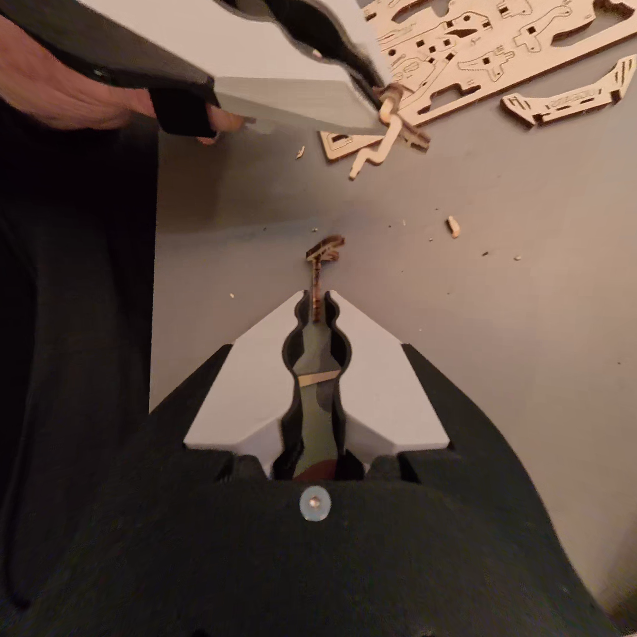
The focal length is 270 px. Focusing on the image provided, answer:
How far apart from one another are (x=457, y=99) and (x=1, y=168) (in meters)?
0.310

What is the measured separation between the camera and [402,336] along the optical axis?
0.144 meters

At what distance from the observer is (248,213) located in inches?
6.79

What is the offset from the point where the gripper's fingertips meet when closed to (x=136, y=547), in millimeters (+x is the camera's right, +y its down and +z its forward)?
(-30, 52, -109)

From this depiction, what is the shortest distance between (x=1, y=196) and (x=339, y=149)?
242 millimetres

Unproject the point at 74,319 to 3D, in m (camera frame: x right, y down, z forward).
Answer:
(-0.173, 0.001, 0.190)

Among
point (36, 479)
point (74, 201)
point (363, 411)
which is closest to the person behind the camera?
point (363, 411)

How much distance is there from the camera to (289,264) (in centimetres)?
16.3

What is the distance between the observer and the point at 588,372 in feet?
0.405

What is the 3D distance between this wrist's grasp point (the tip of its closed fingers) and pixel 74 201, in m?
0.203

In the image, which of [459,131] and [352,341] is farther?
[459,131]

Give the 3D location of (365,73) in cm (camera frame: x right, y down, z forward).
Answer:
(1.7, -8.8, 9.6)

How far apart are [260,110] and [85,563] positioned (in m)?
0.129

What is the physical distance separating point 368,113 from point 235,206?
4.16 inches

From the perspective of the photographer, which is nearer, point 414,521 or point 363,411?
point 414,521

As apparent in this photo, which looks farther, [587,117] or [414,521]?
[587,117]

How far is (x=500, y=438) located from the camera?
65 millimetres

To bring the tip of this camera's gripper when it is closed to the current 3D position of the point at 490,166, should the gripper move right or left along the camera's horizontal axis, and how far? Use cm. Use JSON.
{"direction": "right", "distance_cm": 9.1}

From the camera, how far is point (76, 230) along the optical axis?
198mm

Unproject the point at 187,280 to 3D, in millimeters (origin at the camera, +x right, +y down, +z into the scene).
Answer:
(-87, -25, 178)

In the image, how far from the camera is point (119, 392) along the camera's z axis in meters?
0.181

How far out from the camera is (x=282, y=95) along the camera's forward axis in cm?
9.1

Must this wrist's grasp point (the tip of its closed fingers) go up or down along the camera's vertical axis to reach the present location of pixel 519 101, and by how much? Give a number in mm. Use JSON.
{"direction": "up", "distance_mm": 97}

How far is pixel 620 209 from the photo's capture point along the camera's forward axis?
0.415 ft

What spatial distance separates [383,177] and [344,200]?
0.081 ft

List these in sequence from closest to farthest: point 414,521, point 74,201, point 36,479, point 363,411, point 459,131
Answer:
point 414,521, point 363,411, point 459,131, point 36,479, point 74,201

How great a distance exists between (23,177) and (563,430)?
1.222 feet
